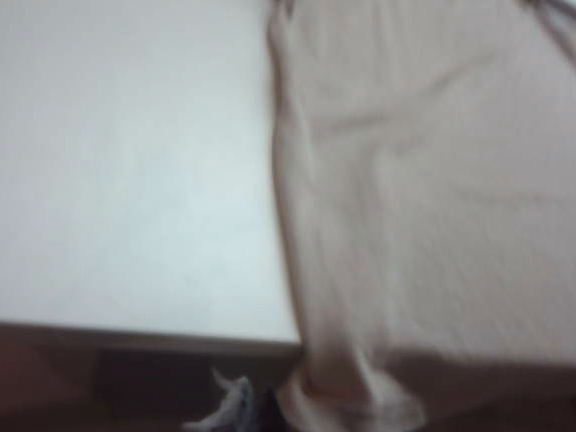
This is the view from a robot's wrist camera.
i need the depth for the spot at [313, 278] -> Depth: 0.233 m.
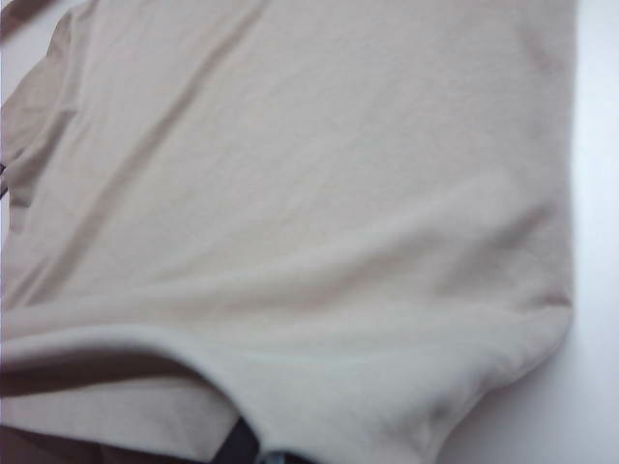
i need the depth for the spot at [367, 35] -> Depth: 0.279 m.
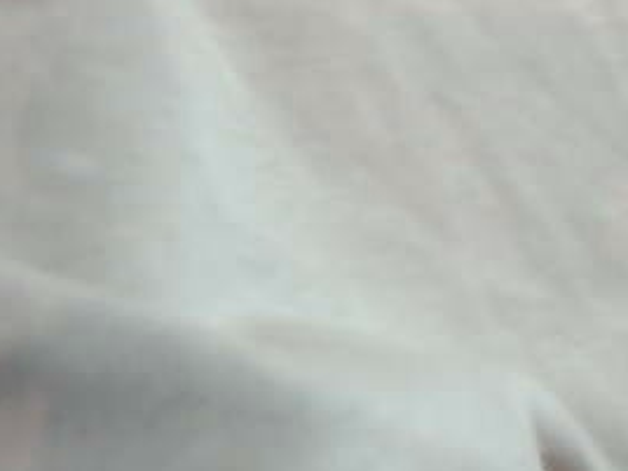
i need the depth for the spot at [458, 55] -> Depth: 0.174 m.
